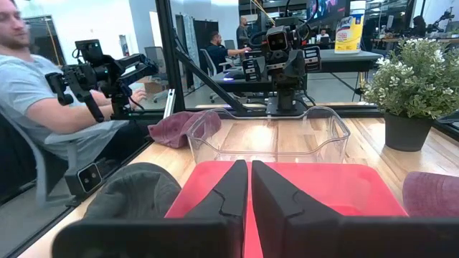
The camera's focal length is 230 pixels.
- Is the maroon hat at [431, 189] past the 45 centimeters mark from the gripper's fingertips when measured in a straight line? Write 1 for yes and 0 for no.
- 0
- Hey, if I want the gripper to keep clear of the dark grey hat at [136, 196], should it head down or up in the picture?
- Up.
- Looking at this wrist camera image, in which direction, left or right, would the dark grey hat at [136, 196] have to be shifted to sit in line with the gripper?
- Right.
